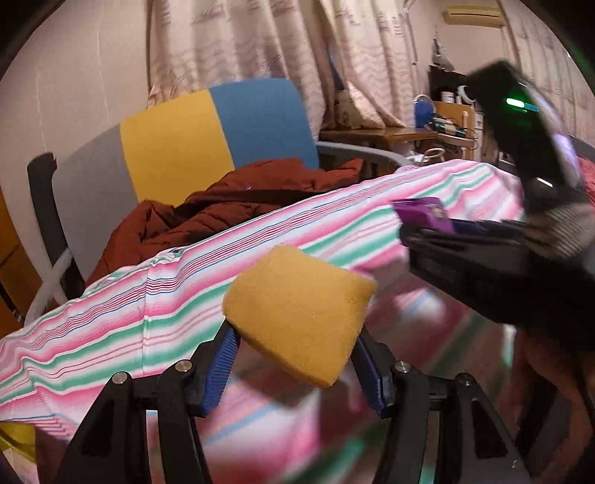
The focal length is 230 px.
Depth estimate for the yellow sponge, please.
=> 4.0 inches.
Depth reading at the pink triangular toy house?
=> I can't find the pink triangular toy house in this picture.
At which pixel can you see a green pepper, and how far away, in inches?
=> This photo doesn't show any green pepper.
